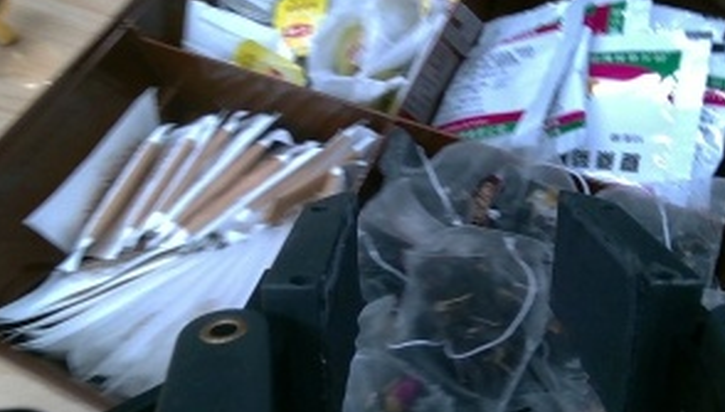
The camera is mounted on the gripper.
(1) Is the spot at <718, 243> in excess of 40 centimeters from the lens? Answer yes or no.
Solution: no
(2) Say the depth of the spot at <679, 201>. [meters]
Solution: ~0.169 meters
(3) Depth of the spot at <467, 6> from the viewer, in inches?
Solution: ~9.5 inches
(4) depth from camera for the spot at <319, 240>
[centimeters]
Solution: ~8.6 centimeters
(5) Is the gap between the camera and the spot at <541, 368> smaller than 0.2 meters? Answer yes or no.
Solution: yes
